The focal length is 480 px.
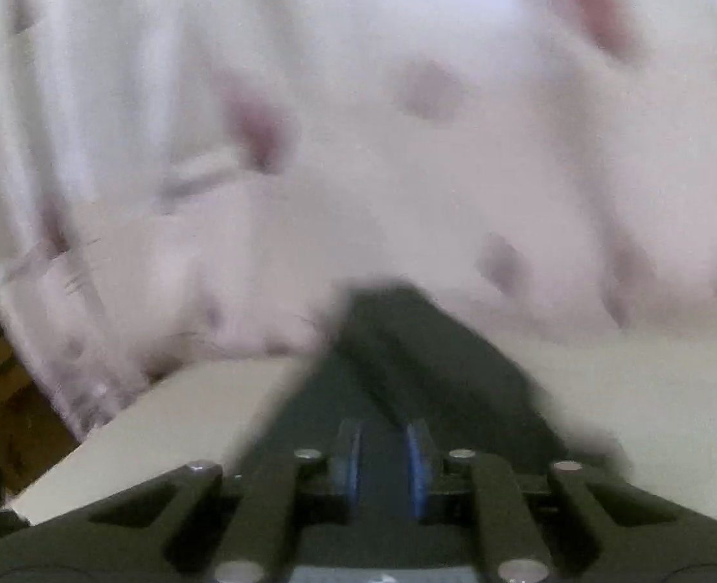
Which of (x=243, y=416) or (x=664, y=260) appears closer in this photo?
(x=664, y=260)

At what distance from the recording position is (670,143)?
0.40m

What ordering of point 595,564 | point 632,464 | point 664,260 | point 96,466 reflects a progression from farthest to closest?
point 96,466
point 664,260
point 632,464
point 595,564

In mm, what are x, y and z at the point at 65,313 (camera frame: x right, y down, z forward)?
(-754, 46, 1074)

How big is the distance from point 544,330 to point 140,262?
0.69m

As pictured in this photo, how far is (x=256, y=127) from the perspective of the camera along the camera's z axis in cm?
57.2

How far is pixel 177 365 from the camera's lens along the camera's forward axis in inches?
36.49

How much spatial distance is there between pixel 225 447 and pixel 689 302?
1.942 feet

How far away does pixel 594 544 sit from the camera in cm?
5.7

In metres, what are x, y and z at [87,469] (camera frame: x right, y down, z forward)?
(-0.417, 0.265, 0.617)

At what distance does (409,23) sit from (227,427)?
56.5 cm

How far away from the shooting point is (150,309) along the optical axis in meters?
0.87

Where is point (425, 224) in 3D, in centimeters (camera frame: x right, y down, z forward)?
(8.4, -8.5, 59.8)

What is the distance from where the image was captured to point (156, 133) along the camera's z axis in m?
0.73

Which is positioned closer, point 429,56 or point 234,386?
point 429,56

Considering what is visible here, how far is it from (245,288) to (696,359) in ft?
2.20

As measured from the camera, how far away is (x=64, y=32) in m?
0.67

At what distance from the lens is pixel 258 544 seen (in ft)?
0.20

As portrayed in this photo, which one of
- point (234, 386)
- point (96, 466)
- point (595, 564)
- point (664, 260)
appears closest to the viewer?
point (595, 564)

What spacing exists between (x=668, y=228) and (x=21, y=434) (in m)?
1.42

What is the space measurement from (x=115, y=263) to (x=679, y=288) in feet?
2.92

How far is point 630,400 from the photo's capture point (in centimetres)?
40.8

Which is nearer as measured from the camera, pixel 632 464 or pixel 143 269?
pixel 632 464
